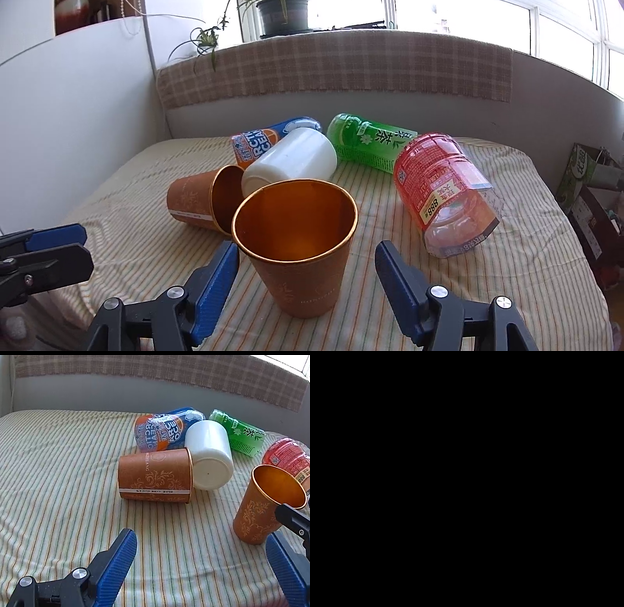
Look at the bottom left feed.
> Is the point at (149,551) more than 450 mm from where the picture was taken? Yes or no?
No
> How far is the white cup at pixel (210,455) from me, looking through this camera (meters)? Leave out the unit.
0.248
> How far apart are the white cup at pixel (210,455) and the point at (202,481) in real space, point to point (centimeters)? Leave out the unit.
4.2
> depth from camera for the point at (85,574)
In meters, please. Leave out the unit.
0.078
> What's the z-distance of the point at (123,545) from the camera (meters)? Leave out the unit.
0.103
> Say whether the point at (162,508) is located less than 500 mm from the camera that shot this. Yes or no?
Yes
